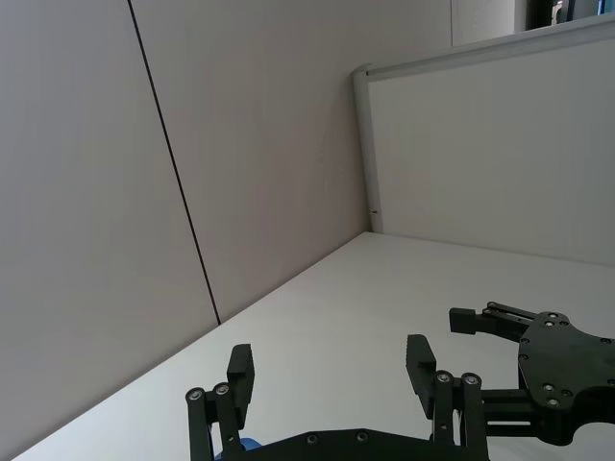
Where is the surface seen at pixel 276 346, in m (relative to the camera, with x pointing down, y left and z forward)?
(0.170, 0.046, 0.528)

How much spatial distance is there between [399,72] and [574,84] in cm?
25.7

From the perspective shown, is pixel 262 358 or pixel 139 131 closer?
pixel 139 131

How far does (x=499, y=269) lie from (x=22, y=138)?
26.20 inches

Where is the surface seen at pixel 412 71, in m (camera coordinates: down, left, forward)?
(-0.257, -0.174, 0.633)

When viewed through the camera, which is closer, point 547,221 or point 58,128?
point 58,128

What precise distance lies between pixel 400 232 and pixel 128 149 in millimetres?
533

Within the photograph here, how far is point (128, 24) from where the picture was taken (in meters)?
0.439

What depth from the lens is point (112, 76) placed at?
43.9 cm

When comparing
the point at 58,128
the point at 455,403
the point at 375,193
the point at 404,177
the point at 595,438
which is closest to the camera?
the point at 455,403

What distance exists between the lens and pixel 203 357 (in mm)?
526

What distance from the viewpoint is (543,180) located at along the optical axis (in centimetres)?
58.1

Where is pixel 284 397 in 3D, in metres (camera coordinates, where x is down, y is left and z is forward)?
(0.200, 0.028, 0.437)

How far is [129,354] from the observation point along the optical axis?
49.1 cm

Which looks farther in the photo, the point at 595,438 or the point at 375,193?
the point at 375,193

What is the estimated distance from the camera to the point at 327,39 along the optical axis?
2.187 feet

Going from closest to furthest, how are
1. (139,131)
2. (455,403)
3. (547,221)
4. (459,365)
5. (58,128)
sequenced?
(455,403)
(58,128)
(459,365)
(139,131)
(547,221)

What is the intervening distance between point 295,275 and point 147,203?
0.325 metres

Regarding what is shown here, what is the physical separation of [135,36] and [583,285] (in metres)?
0.684

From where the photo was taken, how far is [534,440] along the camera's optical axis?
34.1cm

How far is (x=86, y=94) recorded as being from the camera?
422 millimetres

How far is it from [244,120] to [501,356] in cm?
47.4

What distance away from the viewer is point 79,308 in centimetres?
43.7
